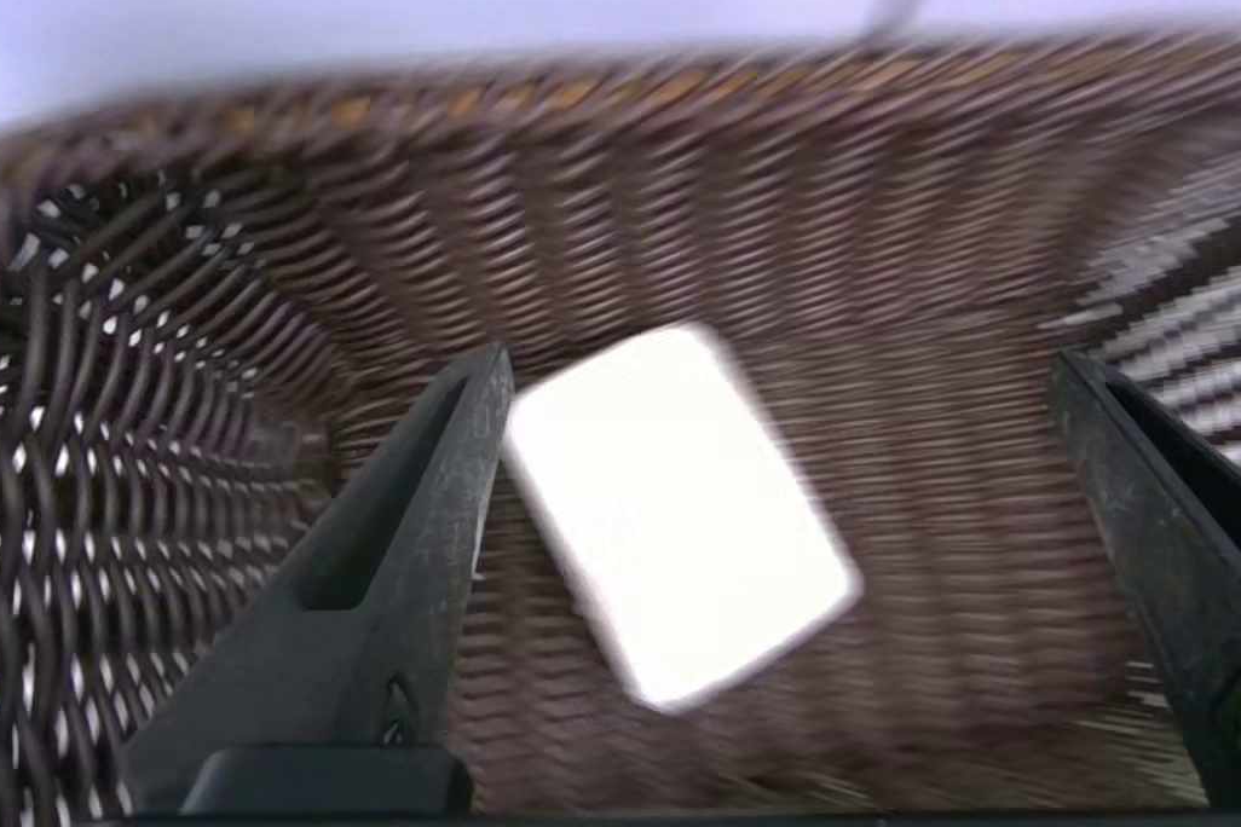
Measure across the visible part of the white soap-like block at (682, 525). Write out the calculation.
Real span ≈ 9.1 cm
Edges: (587, 357), (763, 668)
Span in the image = √((763 - 587)² + (668 - 357)²) = 357 px
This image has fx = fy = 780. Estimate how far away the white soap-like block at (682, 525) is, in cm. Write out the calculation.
Distance = focal length × real span / span in the image = 780 × 9.1 / 357 = 19.9 cm
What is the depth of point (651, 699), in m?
0.188
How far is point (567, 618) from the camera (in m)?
0.218
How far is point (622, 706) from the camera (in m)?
0.213
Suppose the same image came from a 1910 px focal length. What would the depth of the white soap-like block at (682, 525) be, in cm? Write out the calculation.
Distance = focal length × real span / span in the image = 1910 × 9.1 / 357 = 48.7 cm
